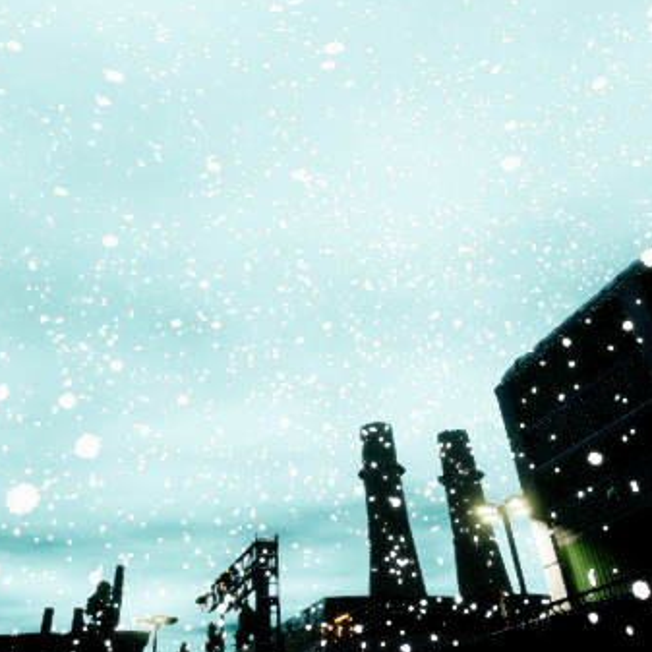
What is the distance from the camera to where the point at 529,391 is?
2696cm

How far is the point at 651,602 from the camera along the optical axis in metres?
14.5

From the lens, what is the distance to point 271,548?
24.8m

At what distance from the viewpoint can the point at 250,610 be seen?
74723mm

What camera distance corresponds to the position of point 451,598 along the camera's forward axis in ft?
158

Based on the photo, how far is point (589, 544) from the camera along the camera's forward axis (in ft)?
76.0
